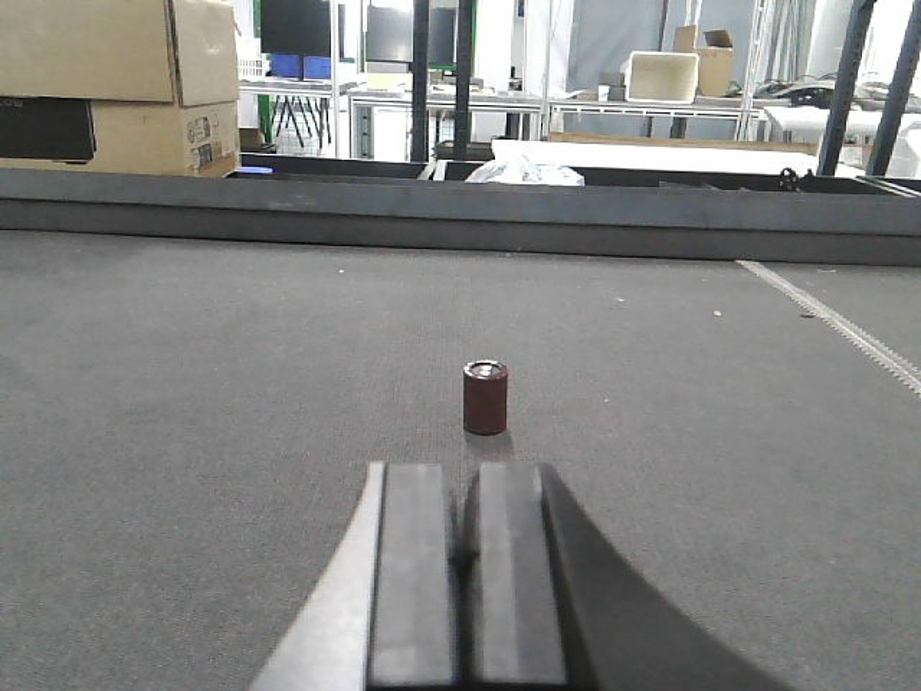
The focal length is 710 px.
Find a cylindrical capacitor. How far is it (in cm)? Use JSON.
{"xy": [488, 399], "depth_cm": 45.7}
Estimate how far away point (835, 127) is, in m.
1.928
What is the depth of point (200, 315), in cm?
65.4
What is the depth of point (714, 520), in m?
0.394
